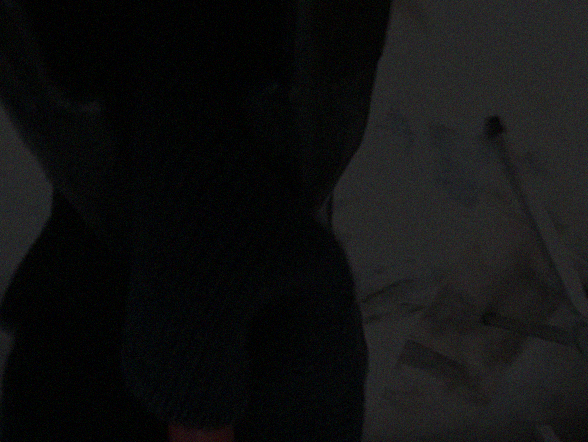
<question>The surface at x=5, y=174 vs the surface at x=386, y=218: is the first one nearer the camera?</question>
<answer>yes</answer>
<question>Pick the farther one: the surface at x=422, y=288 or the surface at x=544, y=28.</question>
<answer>the surface at x=422, y=288</answer>
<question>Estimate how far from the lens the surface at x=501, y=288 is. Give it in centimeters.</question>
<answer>109.7 centimetres</answer>
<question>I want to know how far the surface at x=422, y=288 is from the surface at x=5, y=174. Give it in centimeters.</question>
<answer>78.2 centimetres</answer>
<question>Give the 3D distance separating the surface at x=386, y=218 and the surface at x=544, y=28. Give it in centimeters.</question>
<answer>38.9 centimetres</answer>
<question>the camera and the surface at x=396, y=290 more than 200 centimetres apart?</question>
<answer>no</answer>
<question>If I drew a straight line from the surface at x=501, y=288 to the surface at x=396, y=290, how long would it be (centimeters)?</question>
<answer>23.7 centimetres</answer>
